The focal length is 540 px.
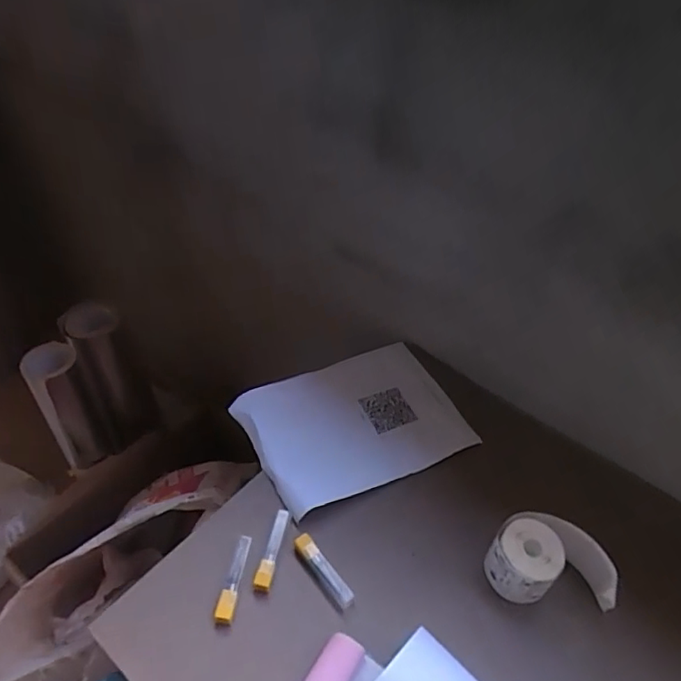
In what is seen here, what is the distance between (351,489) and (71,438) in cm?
74.6

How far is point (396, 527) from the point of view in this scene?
63.4 centimetres

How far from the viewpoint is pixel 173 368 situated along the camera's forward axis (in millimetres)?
1623

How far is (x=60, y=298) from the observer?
1386mm

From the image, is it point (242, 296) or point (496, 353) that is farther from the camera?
point (242, 296)

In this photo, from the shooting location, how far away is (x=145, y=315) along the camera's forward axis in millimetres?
1450

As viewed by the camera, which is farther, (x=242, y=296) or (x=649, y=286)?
(x=242, y=296)

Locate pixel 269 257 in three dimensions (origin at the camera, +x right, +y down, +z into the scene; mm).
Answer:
(-173, -200, 1315)

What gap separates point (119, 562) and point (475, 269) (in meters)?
0.846

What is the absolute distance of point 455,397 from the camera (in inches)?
30.23

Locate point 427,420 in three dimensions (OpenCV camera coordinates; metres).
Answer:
(0.121, 0.111, 0.750)

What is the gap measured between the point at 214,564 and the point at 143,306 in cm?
98.3

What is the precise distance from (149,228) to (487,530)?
89.2 centimetres

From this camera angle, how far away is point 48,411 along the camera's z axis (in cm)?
104.3

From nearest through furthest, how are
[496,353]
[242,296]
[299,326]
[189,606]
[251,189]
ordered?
[189,606] < [496,353] < [251,189] < [242,296] < [299,326]

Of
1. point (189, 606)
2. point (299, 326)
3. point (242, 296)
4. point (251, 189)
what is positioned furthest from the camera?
point (299, 326)

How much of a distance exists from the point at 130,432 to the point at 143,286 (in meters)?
0.376

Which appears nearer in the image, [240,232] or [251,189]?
[251,189]

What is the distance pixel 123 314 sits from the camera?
1.433m

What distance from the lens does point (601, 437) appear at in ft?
2.230

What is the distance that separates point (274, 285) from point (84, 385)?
1.765 ft

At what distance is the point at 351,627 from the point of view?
1.841ft

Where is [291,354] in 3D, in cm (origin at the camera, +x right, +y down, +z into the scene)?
(-15.8, 4.6, 174.7)
